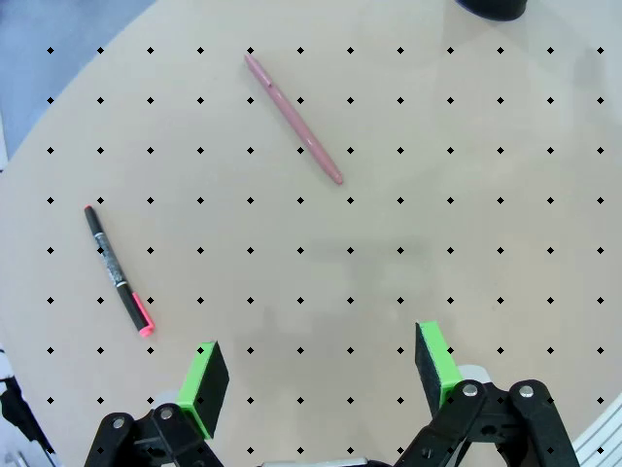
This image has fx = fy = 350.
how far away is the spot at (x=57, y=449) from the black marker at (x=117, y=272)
about 24.7 centimetres

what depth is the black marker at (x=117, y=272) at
about 27.2 centimetres

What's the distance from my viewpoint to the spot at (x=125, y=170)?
about 28.9 centimetres

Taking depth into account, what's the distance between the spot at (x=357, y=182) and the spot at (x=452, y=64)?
about 13.2 centimetres

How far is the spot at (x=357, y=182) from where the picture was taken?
about 25.3 centimetres

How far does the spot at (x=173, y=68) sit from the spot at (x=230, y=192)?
about 14.8 centimetres

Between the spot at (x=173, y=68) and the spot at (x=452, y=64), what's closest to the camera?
the spot at (x=452, y=64)

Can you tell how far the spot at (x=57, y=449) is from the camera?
about 27.9 centimetres

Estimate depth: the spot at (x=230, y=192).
about 26.8 centimetres

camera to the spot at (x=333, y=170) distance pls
about 25.5 centimetres

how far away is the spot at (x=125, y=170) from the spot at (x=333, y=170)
about 19.2 centimetres

